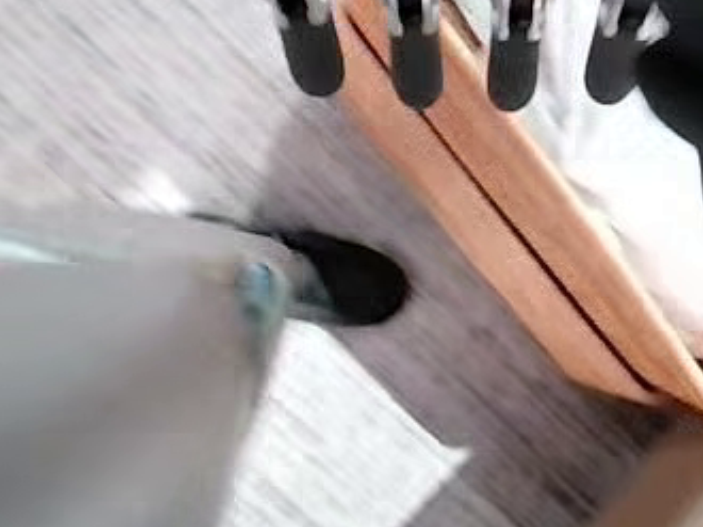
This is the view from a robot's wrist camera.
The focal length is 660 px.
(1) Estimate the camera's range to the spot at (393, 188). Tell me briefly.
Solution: From the lens, the spot at (393, 188) is about 65.6 cm away.
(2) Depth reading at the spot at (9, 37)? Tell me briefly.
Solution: In camera coordinates, the spot at (9, 37) has a depth of 64.9 cm.
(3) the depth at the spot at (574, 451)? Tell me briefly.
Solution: Looking through the camera, the spot at (574, 451) is about 66.7 cm away.
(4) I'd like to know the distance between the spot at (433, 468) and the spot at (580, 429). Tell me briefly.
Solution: Measured point to point, the spot at (433, 468) and the spot at (580, 429) are 16.2 cm apart.
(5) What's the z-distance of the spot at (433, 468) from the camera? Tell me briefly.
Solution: The spot at (433, 468) appears at a camera distance of 65.5 cm.
